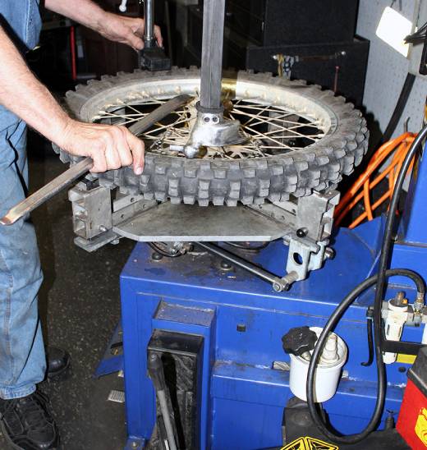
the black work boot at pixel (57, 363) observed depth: 2.26 m.
